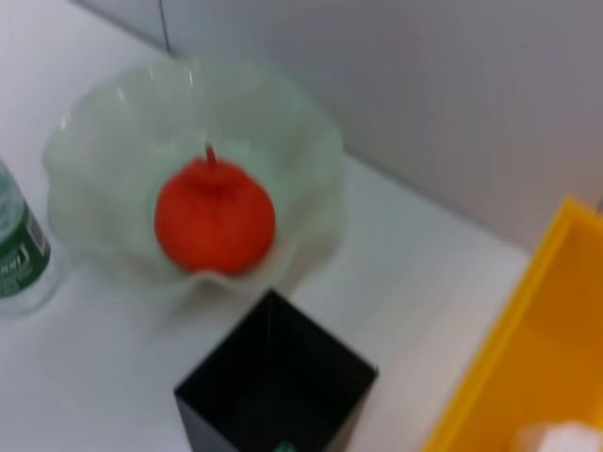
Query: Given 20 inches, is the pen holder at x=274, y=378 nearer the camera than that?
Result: yep
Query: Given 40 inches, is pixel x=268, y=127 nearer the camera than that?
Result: yep
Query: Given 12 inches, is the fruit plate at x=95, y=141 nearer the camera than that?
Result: nope
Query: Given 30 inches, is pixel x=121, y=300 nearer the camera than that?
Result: yep
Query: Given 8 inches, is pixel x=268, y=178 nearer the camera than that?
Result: nope
